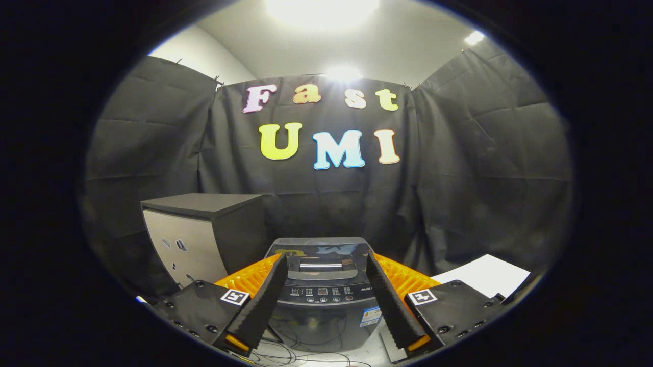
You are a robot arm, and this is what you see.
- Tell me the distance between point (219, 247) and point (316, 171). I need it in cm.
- 90.3 centimetres
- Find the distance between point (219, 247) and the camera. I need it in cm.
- 30.3 centimetres
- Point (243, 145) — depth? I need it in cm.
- 106.1 centimetres
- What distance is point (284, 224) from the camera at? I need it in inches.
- 43.6 inches
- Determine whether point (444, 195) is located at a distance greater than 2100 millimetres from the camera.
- No
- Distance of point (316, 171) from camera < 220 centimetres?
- Yes
